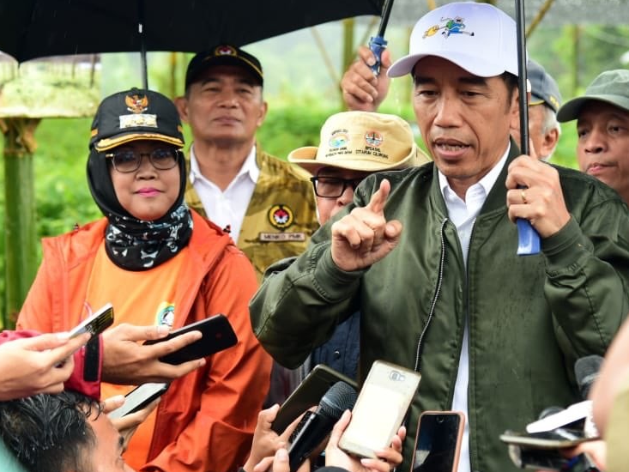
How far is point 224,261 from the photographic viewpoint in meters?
4.15

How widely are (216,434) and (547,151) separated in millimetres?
2281

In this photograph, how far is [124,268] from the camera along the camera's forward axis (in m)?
4.13

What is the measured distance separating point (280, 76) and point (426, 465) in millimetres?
37121

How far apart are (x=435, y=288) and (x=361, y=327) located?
294mm

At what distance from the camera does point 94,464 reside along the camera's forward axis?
109 inches

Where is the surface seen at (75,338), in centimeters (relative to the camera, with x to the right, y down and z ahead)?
(-59, 25, 274)

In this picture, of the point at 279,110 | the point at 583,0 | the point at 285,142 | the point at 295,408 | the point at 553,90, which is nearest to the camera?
the point at 295,408

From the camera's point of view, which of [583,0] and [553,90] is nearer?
[553,90]

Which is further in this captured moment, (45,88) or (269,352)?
(45,88)

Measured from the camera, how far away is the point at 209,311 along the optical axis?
4.06 m

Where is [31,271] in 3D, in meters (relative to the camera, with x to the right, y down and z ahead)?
(-1.69, 0.21, 6.66)

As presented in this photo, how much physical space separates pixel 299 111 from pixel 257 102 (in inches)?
595

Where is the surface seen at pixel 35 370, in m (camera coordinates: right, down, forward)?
(-0.66, 0.32, 2.66)

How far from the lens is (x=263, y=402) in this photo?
404 centimetres

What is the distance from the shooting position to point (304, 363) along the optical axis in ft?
12.9

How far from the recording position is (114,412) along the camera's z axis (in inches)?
131

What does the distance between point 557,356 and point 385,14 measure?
146 cm

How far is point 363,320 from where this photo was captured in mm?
3251

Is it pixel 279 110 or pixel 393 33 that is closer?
pixel 279 110

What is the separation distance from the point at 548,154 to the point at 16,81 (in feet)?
9.53

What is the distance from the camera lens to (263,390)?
13.1 ft

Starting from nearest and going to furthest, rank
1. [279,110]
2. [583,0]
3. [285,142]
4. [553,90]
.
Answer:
[553,90]
[583,0]
[285,142]
[279,110]
